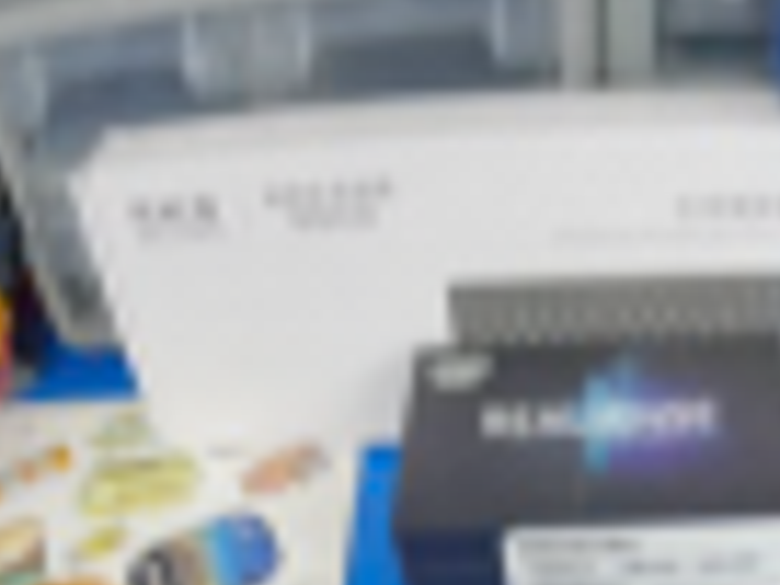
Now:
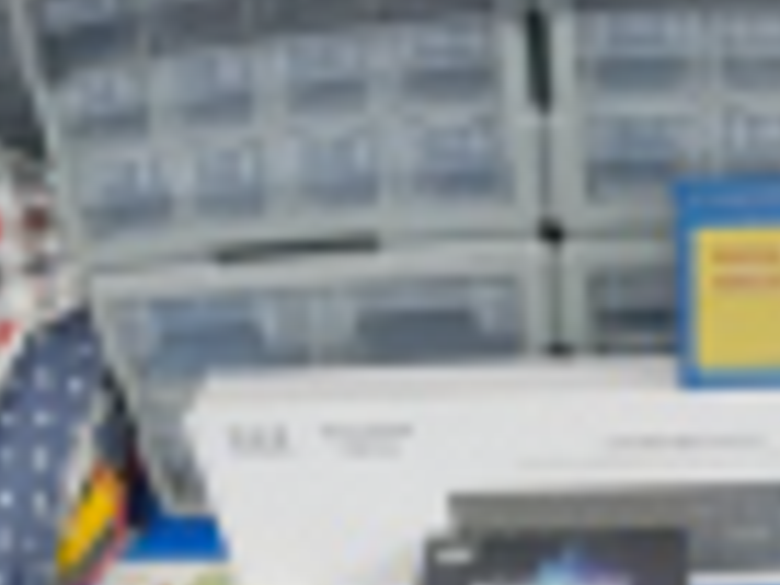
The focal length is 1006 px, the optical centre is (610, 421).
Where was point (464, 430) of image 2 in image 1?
[472, 187]
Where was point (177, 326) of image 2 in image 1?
[72, 75]
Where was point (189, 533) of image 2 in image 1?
[93, 368]
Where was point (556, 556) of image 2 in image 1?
[606, 371]
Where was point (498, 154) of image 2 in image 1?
out of view
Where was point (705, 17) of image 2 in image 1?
out of view
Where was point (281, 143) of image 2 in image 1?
out of view
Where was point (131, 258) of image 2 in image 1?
out of view
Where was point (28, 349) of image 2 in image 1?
out of view
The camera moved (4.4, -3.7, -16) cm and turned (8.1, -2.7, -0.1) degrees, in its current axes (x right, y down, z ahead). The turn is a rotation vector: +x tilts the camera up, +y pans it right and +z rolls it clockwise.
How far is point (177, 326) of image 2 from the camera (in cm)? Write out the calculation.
In image 1: (72, 75)
Lens distortion: too large to triangulate
Depth by eye ≈ 55.4 cm
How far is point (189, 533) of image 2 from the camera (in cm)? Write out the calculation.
In image 1: (93, 368)
Lens distortion: too large to triangulate
Depth by eye ≈ 64.0 cm
